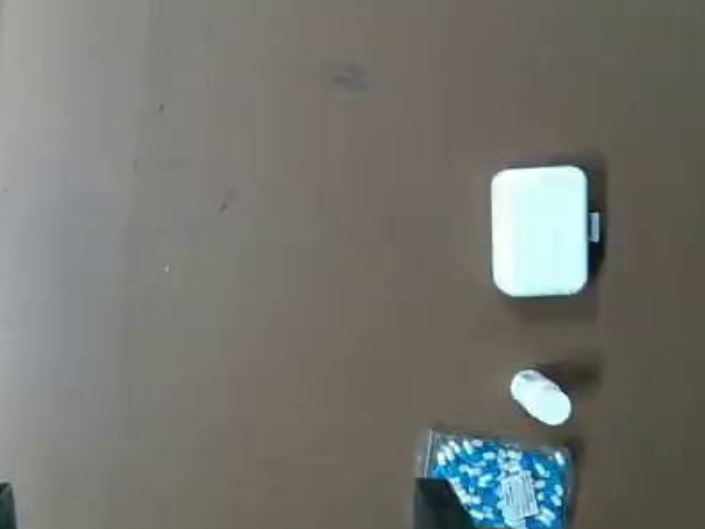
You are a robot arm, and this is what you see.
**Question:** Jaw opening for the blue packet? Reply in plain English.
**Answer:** Probably around 0.081 meters.

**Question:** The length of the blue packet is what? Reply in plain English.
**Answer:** 0.135 meters, roughly.

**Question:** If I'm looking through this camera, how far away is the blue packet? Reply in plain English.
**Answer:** 0.623 meters or so.

